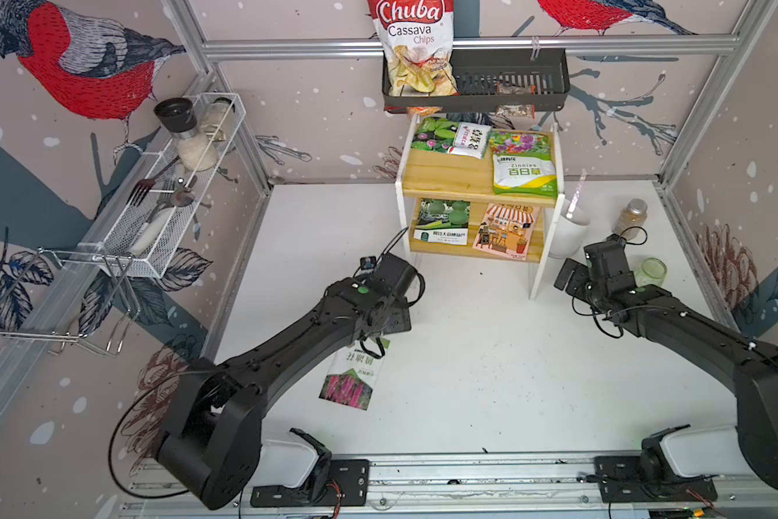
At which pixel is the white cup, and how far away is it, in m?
(580, 217), 1.028 m
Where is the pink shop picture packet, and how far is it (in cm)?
(508, 230), 91.0 cm
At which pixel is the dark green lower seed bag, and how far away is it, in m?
(446, 222), 0.929 m
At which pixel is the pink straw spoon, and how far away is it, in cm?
(572, 205), 103.5 cm
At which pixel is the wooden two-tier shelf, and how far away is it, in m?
(472, 192), 0.755 m
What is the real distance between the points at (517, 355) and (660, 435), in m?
0.304
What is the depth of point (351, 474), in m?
0.752
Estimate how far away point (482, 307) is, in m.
0.971
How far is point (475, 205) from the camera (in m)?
0.960
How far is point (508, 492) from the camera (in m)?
0.740
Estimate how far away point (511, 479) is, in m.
0.763
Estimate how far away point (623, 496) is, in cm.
73.0
